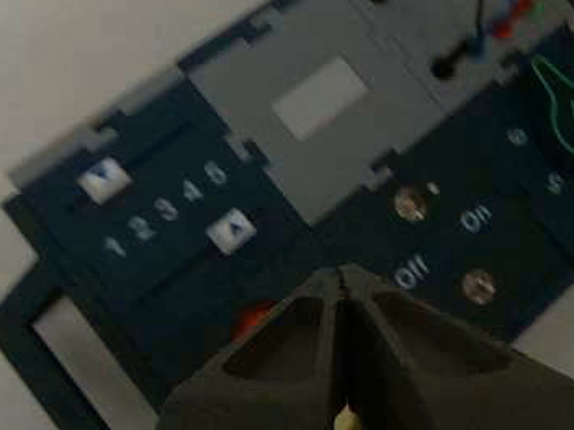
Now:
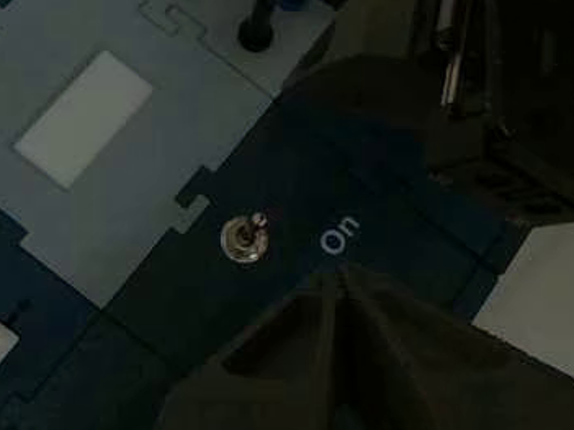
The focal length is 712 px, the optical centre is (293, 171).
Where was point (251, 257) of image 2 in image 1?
[417, 216]
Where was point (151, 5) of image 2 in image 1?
[376, 33]
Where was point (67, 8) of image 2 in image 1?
[321, 23]
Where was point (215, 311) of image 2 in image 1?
[382, 247]
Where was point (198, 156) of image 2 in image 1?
[390, 141]
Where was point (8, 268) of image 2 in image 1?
[254, 184]
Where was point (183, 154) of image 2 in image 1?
[380, 137]
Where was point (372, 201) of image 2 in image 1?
[501, 200]
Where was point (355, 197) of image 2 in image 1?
[489, 192]
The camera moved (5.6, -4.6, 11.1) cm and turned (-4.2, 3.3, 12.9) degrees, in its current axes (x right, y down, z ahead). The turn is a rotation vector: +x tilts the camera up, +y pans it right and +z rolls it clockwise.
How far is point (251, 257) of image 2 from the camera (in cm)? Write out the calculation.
Match in image 1: (417, 216)
Lens distortion: small
With the camera's turn undone = (417, 216) rotated by (4.2, -3.3, -12.9) degrees = (376, 140)
Parallax in x = 376 − 251 = 125 px
Pixels from centre = 376 − 293 = 83 px
Depth = (focal length × move right − pixels from centre × move ahead) / parallax = (712 × 5.6 − 83 × 11.1) / 125 = (3987.2 − 921.3) / 125 = 3065.9 / 125 = 24.5 cm
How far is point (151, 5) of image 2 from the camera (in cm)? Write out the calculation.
Match in image 1: (376, 33)
Lens distortion: small
With the camera's turn undone = (376, 33) rotated by (4.2, -3.3, -12.9) degrees = (297, -32)
Parallax in x = 297 − 151 = 146 px
Pixels from centre = 297 − 293 = 4 px
Depth = (focal length × move right − pixels from centre × move ahead) / parallax = (712 × 5.6 − 4 × 11.1) / 146 = (3987.2 − 44.4) / 146 = 3942.8 / 146 = 27.0 cm
